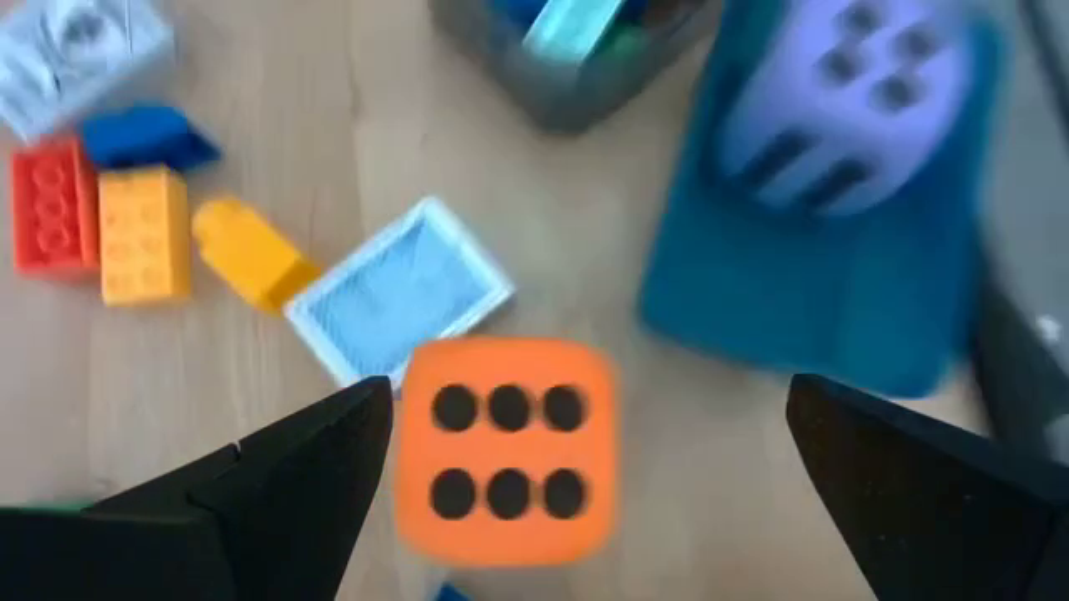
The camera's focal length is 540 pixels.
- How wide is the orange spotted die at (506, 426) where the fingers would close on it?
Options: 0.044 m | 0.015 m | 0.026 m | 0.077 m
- 0.077 m
